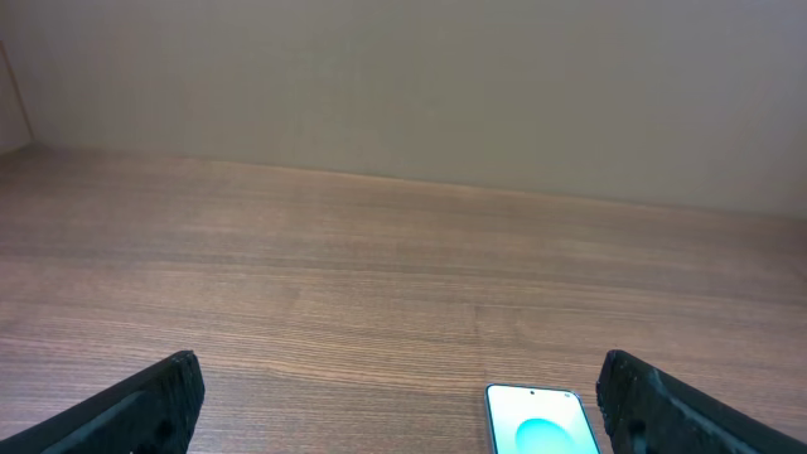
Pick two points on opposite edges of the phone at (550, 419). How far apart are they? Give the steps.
Physical size ≈ 6.9 cm
Edges: (489, 419), (586, 419)
Size in pixels = 586 − 489 = 97 px
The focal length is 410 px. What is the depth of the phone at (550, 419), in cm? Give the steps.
Depth = focal length × physical size / size in pixels = 410 × 6.9 / 97 = 29.2 cm
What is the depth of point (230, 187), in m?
0.54
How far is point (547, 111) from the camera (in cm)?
57.2
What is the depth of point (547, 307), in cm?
39.4
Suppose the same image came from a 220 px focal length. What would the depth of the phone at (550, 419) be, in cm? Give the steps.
Depth = focal length × physical size / size in pixels = 220 × 6.9 / 97 = 15.6 cm
